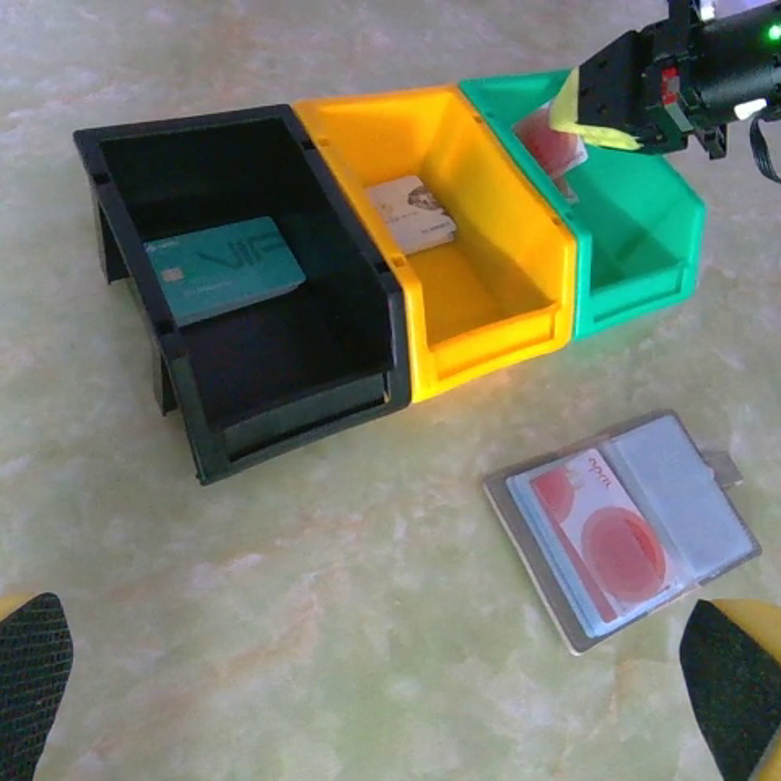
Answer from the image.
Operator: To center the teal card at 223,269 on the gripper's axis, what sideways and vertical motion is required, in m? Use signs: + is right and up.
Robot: [-0.09, -0.05]
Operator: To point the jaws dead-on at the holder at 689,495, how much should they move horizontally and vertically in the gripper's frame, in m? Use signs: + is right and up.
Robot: [+0.19, -0.18]
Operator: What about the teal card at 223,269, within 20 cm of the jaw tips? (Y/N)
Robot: N
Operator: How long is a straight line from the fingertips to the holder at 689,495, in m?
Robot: 0.36
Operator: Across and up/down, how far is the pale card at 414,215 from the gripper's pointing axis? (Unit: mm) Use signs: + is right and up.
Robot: [+22, -37]
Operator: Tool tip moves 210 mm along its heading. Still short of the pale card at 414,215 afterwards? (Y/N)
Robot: Y
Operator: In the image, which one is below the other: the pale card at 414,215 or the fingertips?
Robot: the fingertips
